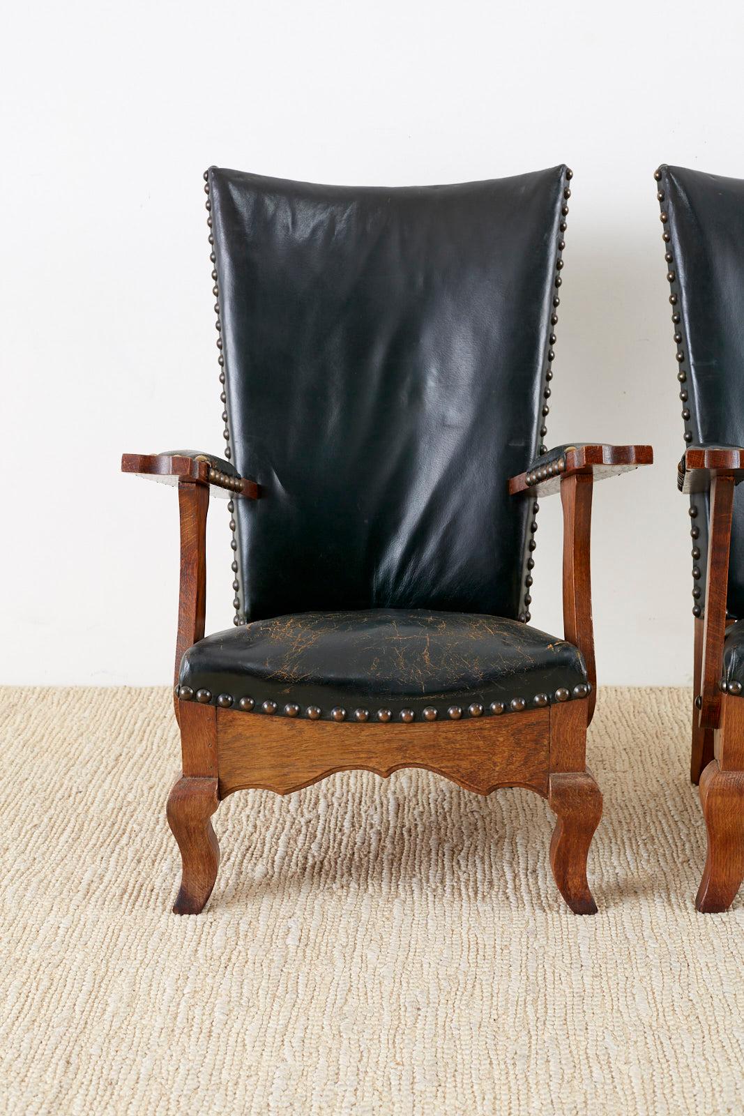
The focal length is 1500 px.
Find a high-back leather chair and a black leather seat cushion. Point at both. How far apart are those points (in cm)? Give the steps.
High-back leather chair: at (385, 507), depth: about 232.0 cm
Black leather seat cushion: at (384, 663), depth: about 191.8 cm
Gap in the image plane: about 21.4 cm
Depth gap = 232.0 - 191.8 = 40.2 cm
Distance = sqrt(gap in the image plane^2 + depth gap^2) = sqrt(21.4^2 + 40.2^2) = 45.5 cm
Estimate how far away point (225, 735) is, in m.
1.958
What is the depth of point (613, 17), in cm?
268.6
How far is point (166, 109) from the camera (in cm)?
275.4
